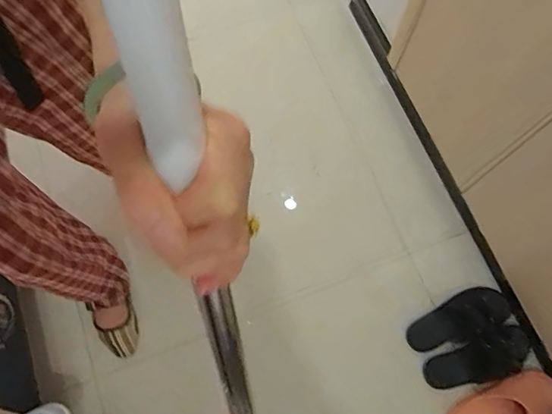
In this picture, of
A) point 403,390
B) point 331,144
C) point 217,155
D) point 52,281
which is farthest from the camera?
point 331,144

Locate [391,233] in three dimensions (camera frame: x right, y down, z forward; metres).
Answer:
(0.289, 0.065, 1.114)

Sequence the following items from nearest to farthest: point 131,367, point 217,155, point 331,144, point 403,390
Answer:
point 217,155 < point 403,390 < point 131,367 < point 331,144

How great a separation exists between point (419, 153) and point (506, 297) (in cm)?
40.8

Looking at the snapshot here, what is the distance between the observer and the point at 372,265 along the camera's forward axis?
1.088 meters

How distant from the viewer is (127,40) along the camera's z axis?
0.562 feet

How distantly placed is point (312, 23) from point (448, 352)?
0.980 metres

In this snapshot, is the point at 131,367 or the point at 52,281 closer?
the point at 52,281

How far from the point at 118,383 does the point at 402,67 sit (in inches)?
39.80

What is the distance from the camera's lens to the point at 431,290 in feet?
3.479

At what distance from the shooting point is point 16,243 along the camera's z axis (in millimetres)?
576

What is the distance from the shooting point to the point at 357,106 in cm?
121.4

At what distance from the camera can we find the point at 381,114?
3.977ft

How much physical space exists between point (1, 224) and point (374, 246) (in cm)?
80.8

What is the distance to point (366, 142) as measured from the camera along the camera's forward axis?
1.173m

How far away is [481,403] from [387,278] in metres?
0.325

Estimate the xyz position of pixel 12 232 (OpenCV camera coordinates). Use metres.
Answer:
(-0.334, 0.032, 0.566)

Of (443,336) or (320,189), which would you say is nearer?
(443,336)

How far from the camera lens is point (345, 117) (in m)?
1.197

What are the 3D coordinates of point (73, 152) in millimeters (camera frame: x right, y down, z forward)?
(-392, -105, 866)

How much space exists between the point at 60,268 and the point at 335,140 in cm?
74.4

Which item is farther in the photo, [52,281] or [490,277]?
[490,277]

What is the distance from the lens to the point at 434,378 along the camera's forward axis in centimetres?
100.1
